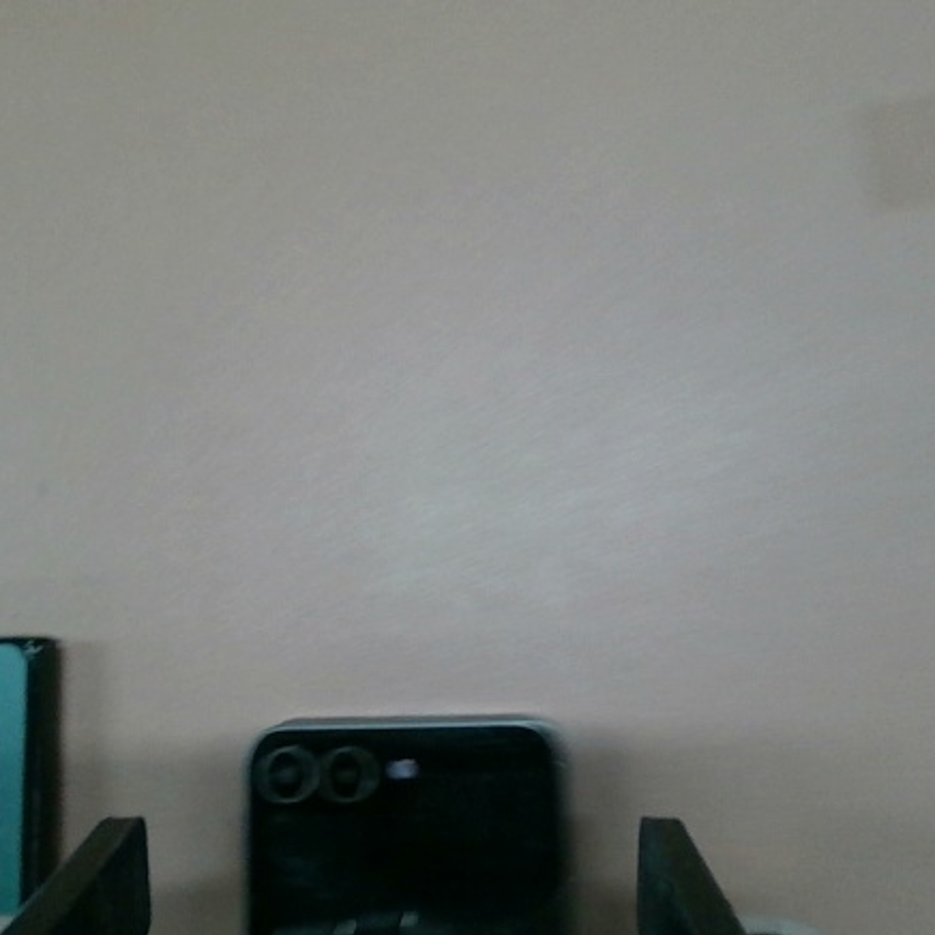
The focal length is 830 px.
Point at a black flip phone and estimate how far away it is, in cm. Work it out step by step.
Location: (408, 848)
Endpoints: (249, 873), (569, 873)
Span in the image = 569 − 249 = 320 px
True span ≈ 6.9 cm
Distance from the camera = focal length × true span / span in the image = 830 × 6.9 / 320 = 17.9 cm
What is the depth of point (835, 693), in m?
0.19
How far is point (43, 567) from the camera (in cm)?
20.4
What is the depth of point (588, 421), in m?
0.20
